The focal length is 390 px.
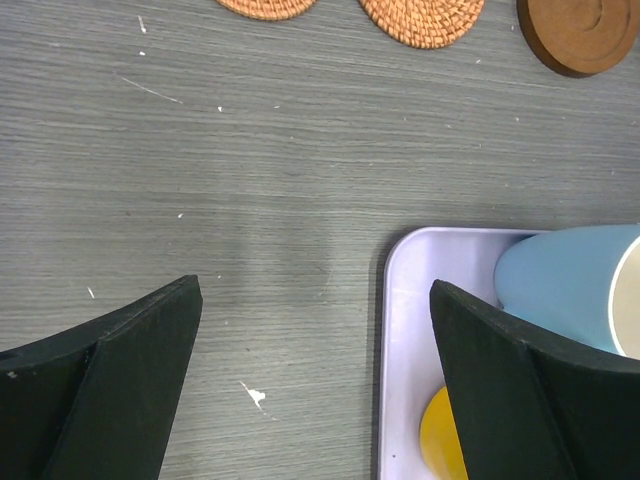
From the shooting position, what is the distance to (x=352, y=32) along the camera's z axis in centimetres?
27.1

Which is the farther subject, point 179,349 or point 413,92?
point 413,92

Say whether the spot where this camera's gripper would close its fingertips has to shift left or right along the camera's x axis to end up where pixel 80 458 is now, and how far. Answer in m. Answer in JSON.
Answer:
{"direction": "left", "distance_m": 0.045}

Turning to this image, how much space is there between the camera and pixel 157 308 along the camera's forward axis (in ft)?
0.356

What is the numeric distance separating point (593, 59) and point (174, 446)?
0.420m

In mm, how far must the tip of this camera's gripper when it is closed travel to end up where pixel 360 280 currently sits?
130

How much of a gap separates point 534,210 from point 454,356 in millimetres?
236

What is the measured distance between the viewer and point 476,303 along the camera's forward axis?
0.114 meters

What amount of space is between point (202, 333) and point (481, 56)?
0.935ft

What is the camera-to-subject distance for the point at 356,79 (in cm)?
27.2

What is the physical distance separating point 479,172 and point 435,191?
0.132ft

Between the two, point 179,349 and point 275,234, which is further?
point 275,234

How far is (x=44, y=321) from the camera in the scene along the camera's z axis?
0.748 feet

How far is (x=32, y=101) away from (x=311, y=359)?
23.2 cm

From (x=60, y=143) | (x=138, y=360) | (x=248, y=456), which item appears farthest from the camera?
(x=248, y=456)

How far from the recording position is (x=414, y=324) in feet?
0.928

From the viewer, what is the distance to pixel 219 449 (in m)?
0.254

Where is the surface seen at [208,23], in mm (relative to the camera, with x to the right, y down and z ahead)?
(-71, -139, 248)

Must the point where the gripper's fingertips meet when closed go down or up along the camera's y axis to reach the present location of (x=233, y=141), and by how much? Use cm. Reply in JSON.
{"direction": "up", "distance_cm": 8.1}

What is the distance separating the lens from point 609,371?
0.061m

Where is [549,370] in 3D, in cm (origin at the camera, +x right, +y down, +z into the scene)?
(4.3, 2.4, 7.3)

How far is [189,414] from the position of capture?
0.249 meters

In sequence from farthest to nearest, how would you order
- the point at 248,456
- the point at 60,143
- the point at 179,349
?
the point at 248,456 → the point at 60,143 → the point at 179,349

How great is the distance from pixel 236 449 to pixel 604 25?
42.6cm

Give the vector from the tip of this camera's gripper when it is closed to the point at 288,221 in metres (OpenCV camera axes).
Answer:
(-0.019, -0.030, 0.113)

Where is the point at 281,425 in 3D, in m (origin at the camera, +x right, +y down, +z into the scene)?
(-0.026, 0.124, 0.263)

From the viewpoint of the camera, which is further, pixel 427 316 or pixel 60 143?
pixel 427 316
